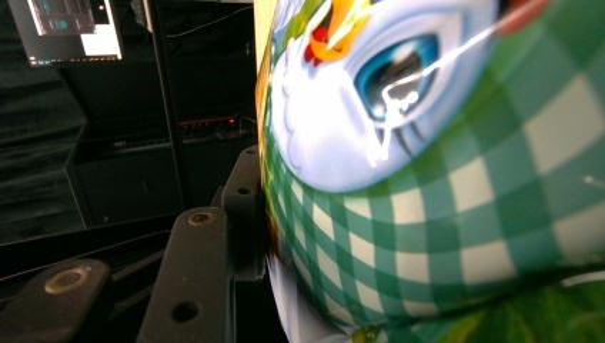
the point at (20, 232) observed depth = 6.5 ft
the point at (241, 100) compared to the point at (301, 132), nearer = the point at (301, 132)
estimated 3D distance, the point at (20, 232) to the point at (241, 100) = 5.5 ft
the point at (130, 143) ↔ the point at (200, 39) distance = 2.4 ft
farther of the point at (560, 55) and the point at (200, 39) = the point at (200, 39)
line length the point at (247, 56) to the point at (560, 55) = 6.1 ft
